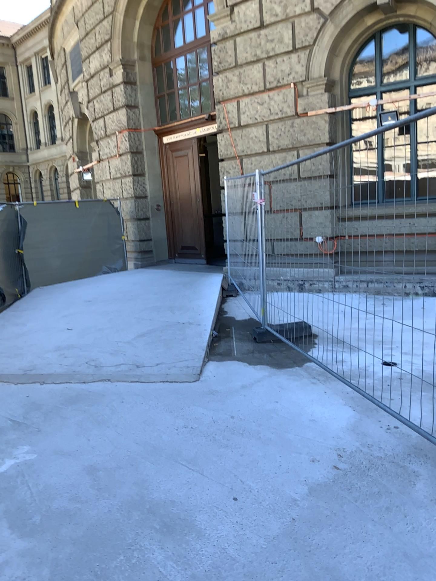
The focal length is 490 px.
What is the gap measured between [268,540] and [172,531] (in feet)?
1.45

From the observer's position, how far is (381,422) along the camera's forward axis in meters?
3.35

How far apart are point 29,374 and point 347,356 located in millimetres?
3125

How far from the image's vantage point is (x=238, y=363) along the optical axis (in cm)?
486

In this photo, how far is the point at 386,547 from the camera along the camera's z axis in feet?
6.86

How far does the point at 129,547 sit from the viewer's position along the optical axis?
2152 mm

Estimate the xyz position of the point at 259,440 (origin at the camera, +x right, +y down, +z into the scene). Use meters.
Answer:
(0.26, 0.98, 3.14)

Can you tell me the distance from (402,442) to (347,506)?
820 millimetres

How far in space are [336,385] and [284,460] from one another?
1458mm

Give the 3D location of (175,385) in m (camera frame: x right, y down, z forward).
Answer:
(-0.39, 0.86, 4.31)

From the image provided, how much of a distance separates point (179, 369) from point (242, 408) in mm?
1115

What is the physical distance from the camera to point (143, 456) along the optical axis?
2.99m

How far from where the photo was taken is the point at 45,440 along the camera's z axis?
10.8 ft

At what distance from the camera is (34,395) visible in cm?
422

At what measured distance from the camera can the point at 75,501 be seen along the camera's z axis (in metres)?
2.53

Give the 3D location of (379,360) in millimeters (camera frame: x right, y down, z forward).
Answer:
(1469, 661, 4445)

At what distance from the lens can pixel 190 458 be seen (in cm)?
294
